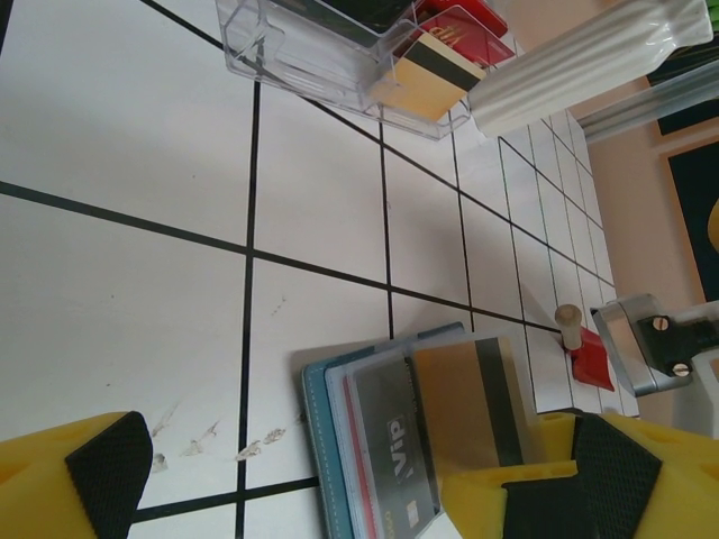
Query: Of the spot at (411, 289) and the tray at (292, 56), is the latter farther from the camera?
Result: no
